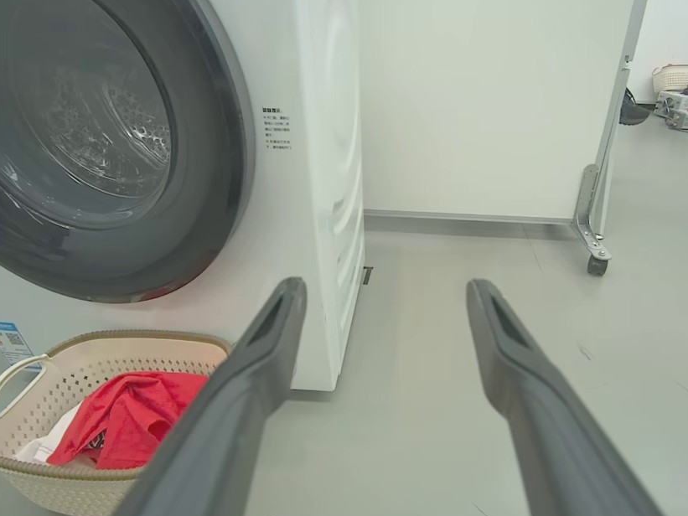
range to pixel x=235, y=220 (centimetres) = 49.9
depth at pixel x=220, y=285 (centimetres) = 59.7
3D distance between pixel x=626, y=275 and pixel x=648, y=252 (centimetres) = 16.2
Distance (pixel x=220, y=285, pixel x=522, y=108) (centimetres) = 85.3
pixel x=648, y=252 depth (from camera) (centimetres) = 106.1
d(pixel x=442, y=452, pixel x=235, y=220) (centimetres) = 44.0
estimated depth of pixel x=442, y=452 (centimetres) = 59.0
